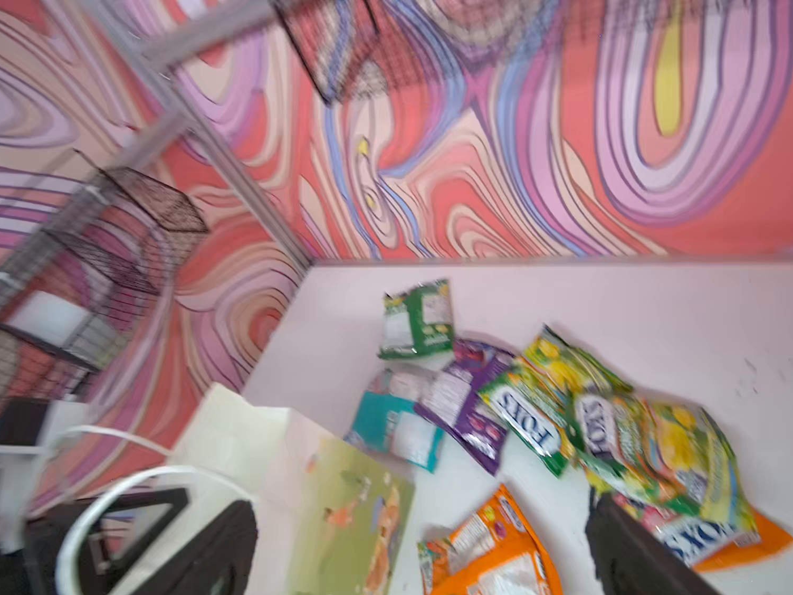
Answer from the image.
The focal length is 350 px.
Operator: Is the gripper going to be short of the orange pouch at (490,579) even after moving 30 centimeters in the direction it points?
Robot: No
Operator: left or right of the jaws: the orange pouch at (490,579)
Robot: Right
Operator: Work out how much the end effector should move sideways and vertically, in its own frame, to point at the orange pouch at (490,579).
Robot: Right: 7.4 centimeters, down: 30.8 centimeters
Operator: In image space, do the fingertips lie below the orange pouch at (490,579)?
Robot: No
